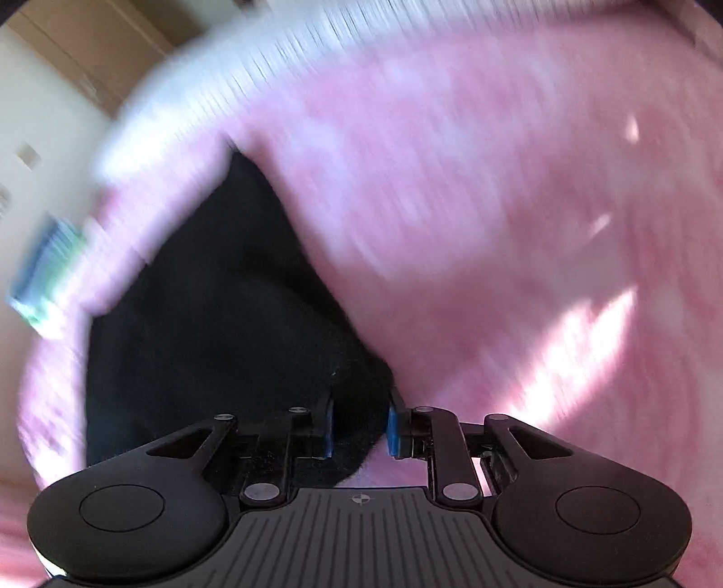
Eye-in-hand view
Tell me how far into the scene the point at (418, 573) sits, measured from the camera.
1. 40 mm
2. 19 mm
1
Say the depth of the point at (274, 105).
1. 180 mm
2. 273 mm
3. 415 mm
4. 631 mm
3
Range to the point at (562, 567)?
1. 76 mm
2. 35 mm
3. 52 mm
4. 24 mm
2
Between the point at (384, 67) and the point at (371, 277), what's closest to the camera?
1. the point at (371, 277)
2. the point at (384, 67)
1
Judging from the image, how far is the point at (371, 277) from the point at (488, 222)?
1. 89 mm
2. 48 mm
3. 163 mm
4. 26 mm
1
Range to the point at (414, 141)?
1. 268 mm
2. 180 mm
1
